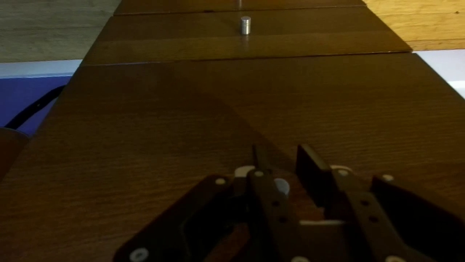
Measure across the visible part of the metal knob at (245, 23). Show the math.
Real size ≈ 2.1 cm
Edge pixels: (245, 16), (245, 35)
Size in pixels = 35 - 16 = 19 px
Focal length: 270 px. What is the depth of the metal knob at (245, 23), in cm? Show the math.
Distance = focal length * real size / size in pixels = 270 * 2.1 / 19 = 29.8 cm
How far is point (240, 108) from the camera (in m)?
0.22
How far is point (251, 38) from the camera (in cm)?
30.9
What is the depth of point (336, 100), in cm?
22.6
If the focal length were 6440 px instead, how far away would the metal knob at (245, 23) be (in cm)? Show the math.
Distance = focal length * real size / size in pixels = 6440 * 2.1 / 19 = 711.8 cm
